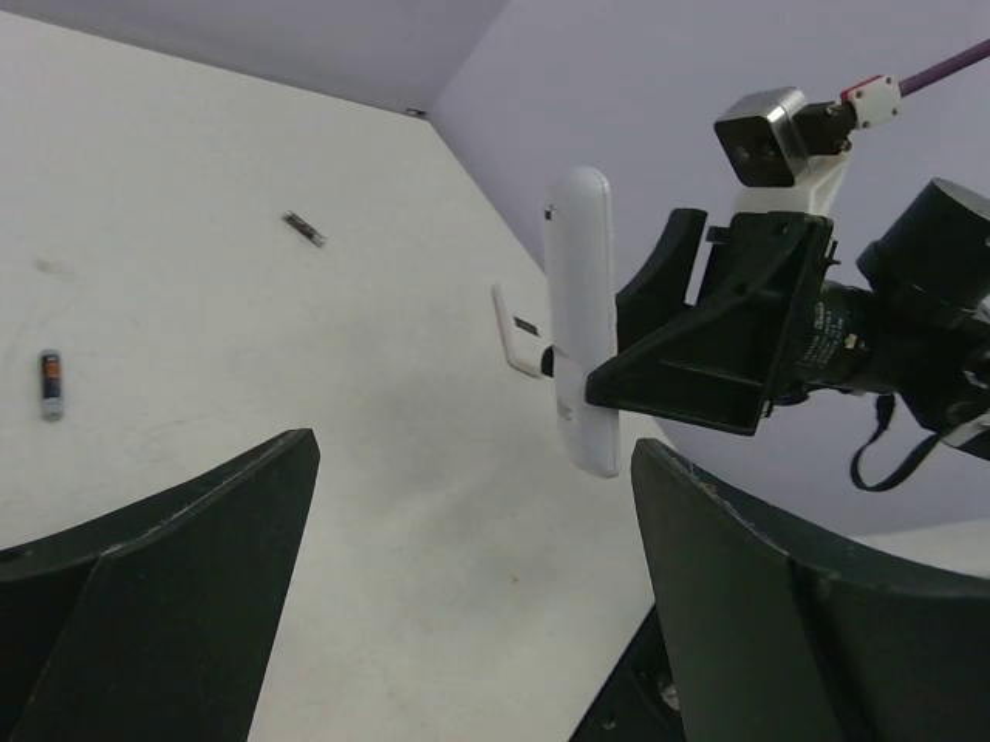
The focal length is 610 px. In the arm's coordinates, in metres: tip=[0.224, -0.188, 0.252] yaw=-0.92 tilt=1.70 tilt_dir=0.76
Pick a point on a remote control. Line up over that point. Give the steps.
Remote control: pixel (587, 331)
Spot straight below the gripper: (143, 722)
Error right in the picture ≈ 0.064 m
Error up in the picture ≈ 0.111 m
Picture right, in the arm's axes = (cos(yaw), sin(yaw)) = (cos(-0.92), sin(-0.92)) = (0.606, -0.796)
Picture up, in the arm's axes = (-sin(yaw), cos(yaw)) = (0.796, 0.606)
Move = error right × picture right + error up × picture up = 0.064 × (0.606, -0.796) + 0.111 × (0.796, 0.606) = (0.127, 0.016) m
Target = tip + move = (0.224, -0.188) + (0.127, 0.016) = (0.351, -0.172) m
Distance to move = √(0.127² + 0.016²) = 0.128 m
Lined up before moving (within 0.02 m)? 0.128 ≥ 0.02, so no
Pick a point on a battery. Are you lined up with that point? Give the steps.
Battery: pixel (50, 385)
Spot straight below the gripper: (143, 722)
Error right in the picture ≈ -0.115 m
Error up in the picture ≈ 0.136 m
Picture right, in the arm's axes = (cos(yaw), sin(yaw)) = (cos(-0.92), sin(-0.92)) = (0.606, -0.796)
Picture up, in the arm's axes = (-sin(yaw), cos(yaw)) = (0.796, 0.606)
Move = error right × picture right + error up × picture up = -0.115 × (0.606, -0.796) + 0.136 × (0.796, 0.606) = (0.039, 0.174) m
Target = tip + move = (0.224, -0.188) + (0.039, 0.174) = (0.263, -0.014) m
Distance to move = √(0.039² + 0.174²) = 0.178 m
Lined up (within 0.02 m)? 0.178 ≥ 0.02, so no
